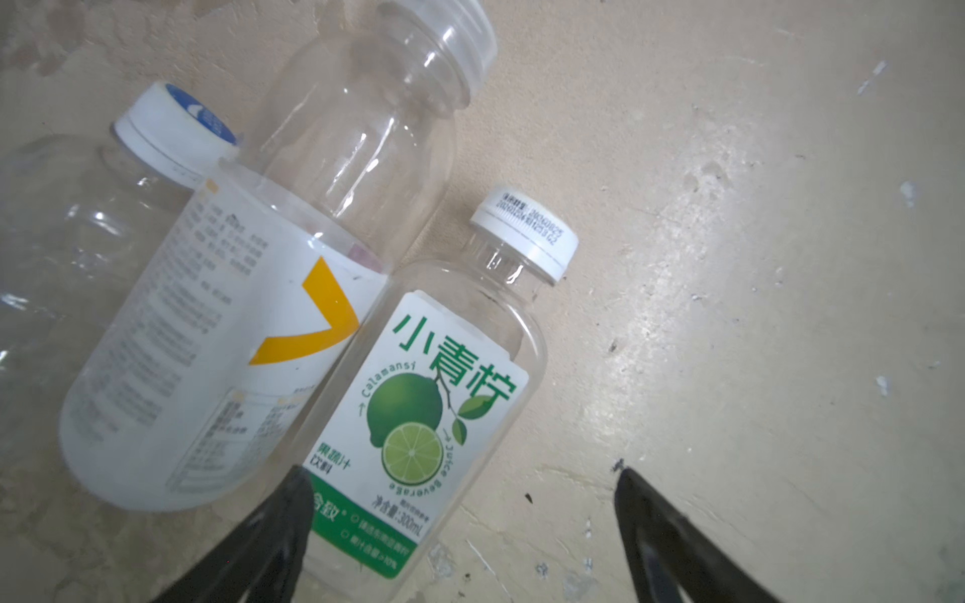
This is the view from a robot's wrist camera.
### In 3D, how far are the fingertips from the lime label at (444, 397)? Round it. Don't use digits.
Three centimetres.

